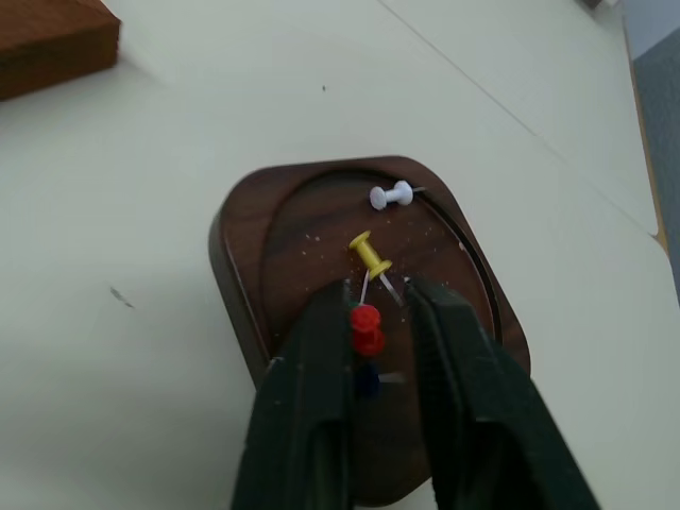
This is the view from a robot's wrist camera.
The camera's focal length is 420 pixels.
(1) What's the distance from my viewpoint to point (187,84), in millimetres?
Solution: 128 millimetres
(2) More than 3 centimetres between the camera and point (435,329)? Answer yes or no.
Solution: yes
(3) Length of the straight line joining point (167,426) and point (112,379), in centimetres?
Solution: 1.5 centimetres
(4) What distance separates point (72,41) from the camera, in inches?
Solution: 4.0 inches
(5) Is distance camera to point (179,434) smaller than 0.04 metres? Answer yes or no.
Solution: no
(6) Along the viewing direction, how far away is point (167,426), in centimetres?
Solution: 8.9 centimetres
